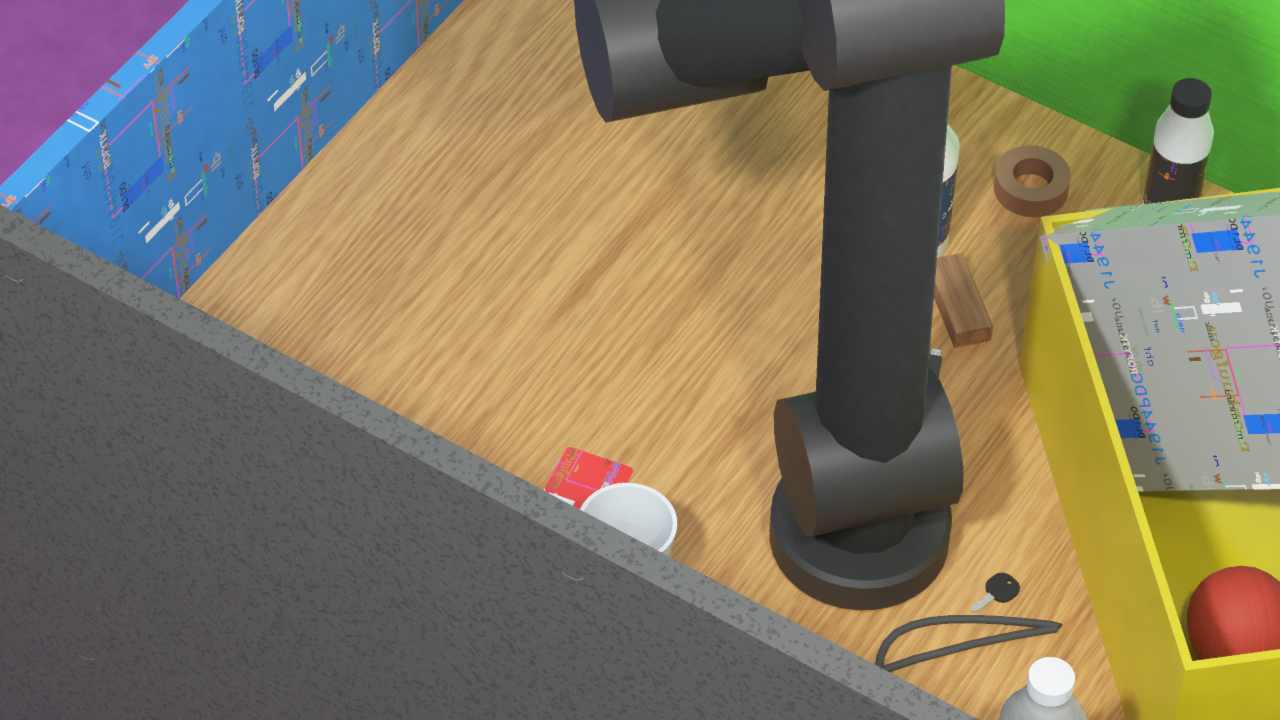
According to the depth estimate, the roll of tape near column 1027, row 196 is 9 feet from the camera.
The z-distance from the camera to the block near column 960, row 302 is 9 feet.
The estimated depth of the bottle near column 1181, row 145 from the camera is 9 feet.
